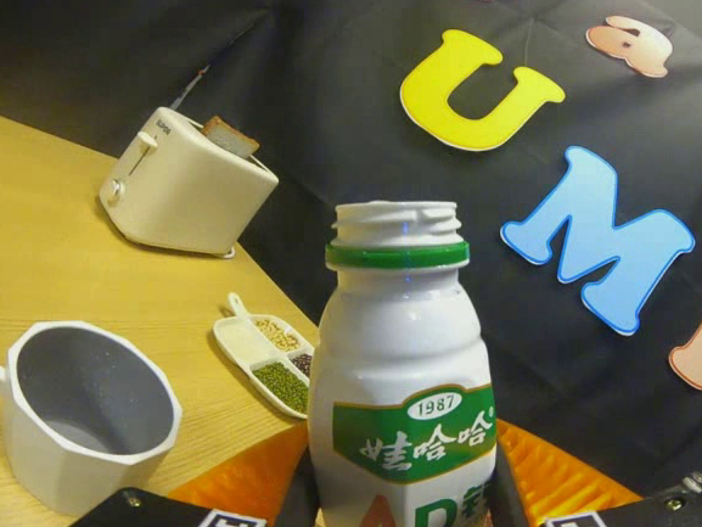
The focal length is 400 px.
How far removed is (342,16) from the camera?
29.58 inches

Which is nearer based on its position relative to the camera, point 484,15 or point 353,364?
point 353,364

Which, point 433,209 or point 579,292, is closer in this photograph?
point 433,209

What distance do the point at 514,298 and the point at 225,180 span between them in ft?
1.61

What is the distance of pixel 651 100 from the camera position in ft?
1.82

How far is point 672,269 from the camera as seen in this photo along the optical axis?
537mm

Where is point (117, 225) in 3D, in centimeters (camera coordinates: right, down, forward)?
(-26.8, -4.9, 39.7)

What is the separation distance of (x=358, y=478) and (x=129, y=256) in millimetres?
373

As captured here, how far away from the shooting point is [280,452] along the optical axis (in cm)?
11.7

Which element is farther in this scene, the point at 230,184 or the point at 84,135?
the point at 84,135

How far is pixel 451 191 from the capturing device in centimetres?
66.5

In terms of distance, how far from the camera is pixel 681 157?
1.758 feet

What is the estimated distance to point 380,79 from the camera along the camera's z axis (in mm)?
716

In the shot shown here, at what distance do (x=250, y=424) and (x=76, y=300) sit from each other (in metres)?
0.17

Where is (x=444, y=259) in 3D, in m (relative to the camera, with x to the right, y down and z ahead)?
(0.022, -0.001, 0.091)

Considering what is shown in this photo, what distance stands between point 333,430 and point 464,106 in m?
0.72

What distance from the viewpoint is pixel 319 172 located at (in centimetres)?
73.8

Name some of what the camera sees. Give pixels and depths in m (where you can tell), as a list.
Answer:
- cup (85, 418)
- toaster (183, 180): 0.405 m
- bottle (402, 398): 0.086 m
- small dish (268, 362): 0.346 m
